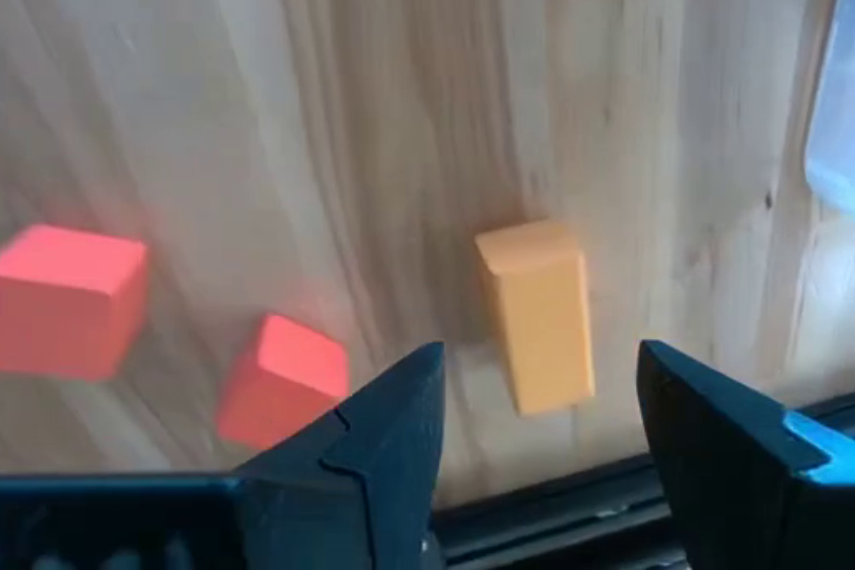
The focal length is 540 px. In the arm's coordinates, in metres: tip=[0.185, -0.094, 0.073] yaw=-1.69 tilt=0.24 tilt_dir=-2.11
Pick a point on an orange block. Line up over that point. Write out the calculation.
Orange block: pixel (535, 316)
Spot straight below the gripper: (471, 212)
Error right in the picture ≈ 0.015 m
Error up in the picture ≈ -0.023 m
Picture right, in the arm's axes = (cos(yaw), sin(yaw)) = (cos(-1.69), sin(-1.69)) = (-0.119, -0.993)
Picture up, in the arm's axes = (-sin(yaw), cos(yaw)) = (0.993, -0.119)
Move = error right * picture right + error up * picture up = 0.015 * (-0.119, -0.993) + (-0.023) * (0.993, -0.119) = (-0.025, -0.012) m
New position = tip + move = (0.185, -0.094) + (-0.025, -0.012) = (0.160, -0.106) m
Distance to move = sqrt((-0.025)^2 + (-0.012)^2) = 0.028 m
Lined up to begin with (within 0.02 m)? 0.028 >= 0.02, so no
